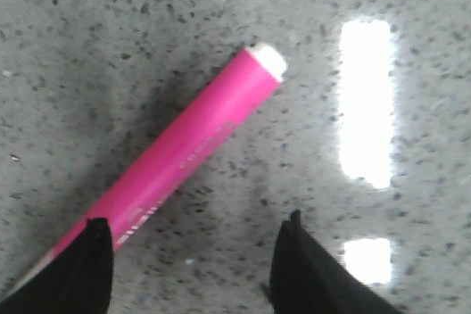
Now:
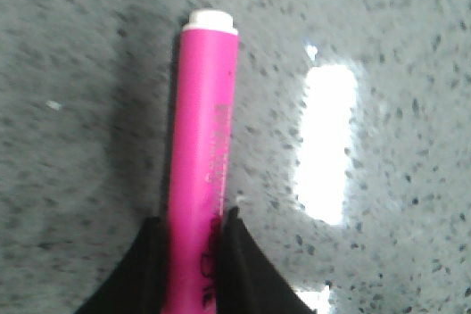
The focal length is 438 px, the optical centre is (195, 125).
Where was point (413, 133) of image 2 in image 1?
[324, 55]
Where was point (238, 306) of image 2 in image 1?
on the gripper
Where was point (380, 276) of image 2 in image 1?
[310, 191]
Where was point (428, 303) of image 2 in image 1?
[358, 212]
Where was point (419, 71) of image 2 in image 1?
out of view
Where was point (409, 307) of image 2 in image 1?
[341, 217]
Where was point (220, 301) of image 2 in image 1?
on the gripper
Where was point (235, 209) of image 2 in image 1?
moved
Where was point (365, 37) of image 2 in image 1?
out of view
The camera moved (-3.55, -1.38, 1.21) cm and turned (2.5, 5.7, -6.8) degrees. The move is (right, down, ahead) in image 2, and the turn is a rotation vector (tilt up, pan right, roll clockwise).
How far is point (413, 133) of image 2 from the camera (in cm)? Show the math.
Match in image 1: (324, 55)
Lens distortion: small
Without the rotation = (324, 55) rotated by (-2.5, -5.7, 6.8) degrees = (283, 89)
Disparity in x = 283 - 413 = -130 px
Pixels from centre = 283 - 195 = 88 px
Depth = (focal length × move right - pixels from centre × move ahead) / disparity = (438 × (-3.55) - 88 × 1.21) / (-130) = (-1554.9 - 106.48) / (-130) = -1661.38 / (-130) = 12.8 cm
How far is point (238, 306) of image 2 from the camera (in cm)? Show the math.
Match in image 1: it moves with the camera, so can't triangulate
Estimated depth ≈ 8.2 cm
